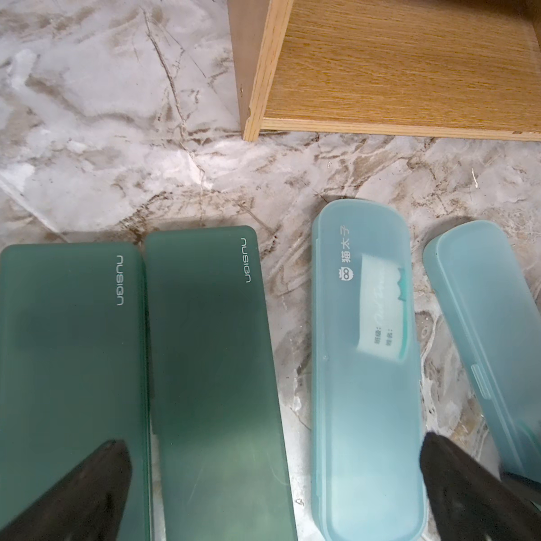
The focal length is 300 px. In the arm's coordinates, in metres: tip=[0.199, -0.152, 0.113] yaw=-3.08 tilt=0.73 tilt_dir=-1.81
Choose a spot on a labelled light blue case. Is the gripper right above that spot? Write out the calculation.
Labelled light blue case: at (364, 375)
Going straight down, the gripper lands at: (239, 409)
Gap right in the picture ≈ 0.082 m
Gap up in the picture ≈ 0.015 m
Picture right, in the arm's axes = (cos(yaw), sin(yaw)) = (cos(-3.08), sin(-3.08)) = (-0.998, -0.062)
Picture up, in the arm's axes = (-sin(yaw), cos(yaw)) = (0.062, -0.998)
Move = gap right × picture right + gap up × picture up = 0.082 × (-0.998, -0.062) + 0.015 × (0.062, -0.998) = (-0.081, -0.020) m
Goal = tip + move = (0.199, -0.152) + (-0.081, -0.020) = (0.118, -0.172) m
Length of the move = √((-0.081)² + (-0.020)²) = 0.083 m
Lined up (within 0.02 m)? 0.083 ≥ 0.02, so no
